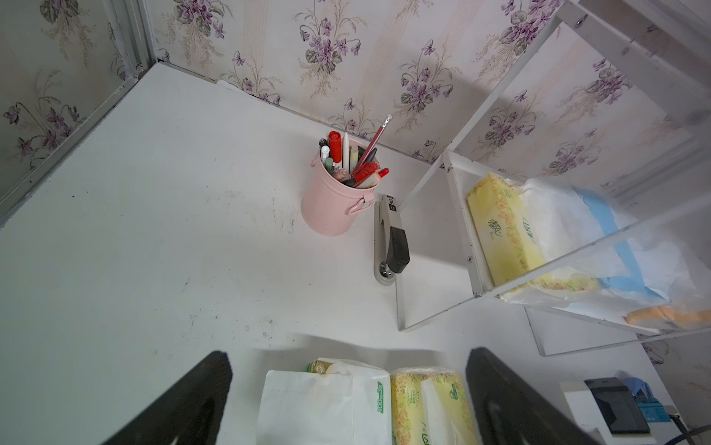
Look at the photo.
Q1. If you moved straight from the lens to each object at the same pace, which trip, to the stapler or the soft yellow plastic tissue pack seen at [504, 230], would be slower?
A1. the stapler

Q2. For a viewer looking at a mirror reflection of this photo, which item sits on the right-hand side, the stapler or the soft yellow plastic tissue pack?
A2. the stapler

Q3. Which direction, right or left, do you sweep the soft yellow plastic tissue pack to get it closer to the gripper, as the camera sees it?
A3. left

Q4. If a sensor reports each object's distance from the lens in meters, which reading would be higher, the stapler or the soft yellow plastic tissue pack?
A4. the stapler

